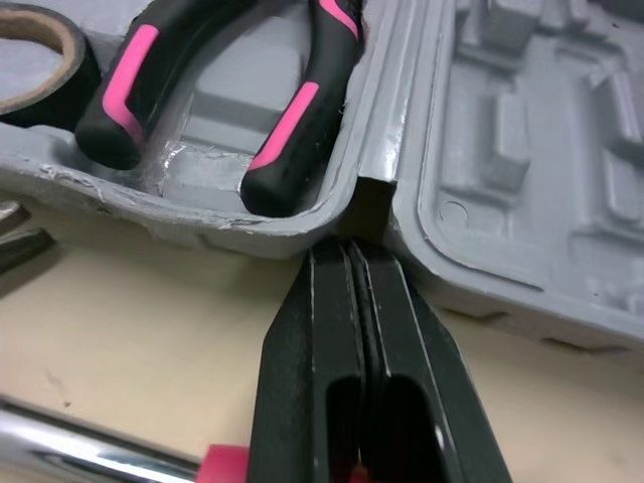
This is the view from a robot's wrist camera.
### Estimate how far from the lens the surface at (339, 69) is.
9.7 cm

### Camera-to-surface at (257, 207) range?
8.7 cm

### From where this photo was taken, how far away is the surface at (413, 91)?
9.1 cm

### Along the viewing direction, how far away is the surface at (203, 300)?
9.6 cm

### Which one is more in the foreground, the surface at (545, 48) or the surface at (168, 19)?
the surface at (168, 19)

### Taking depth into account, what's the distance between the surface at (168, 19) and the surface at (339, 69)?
4.4 cm

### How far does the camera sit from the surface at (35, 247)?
9.7 cm

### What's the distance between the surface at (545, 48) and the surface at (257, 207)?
11.5 cm

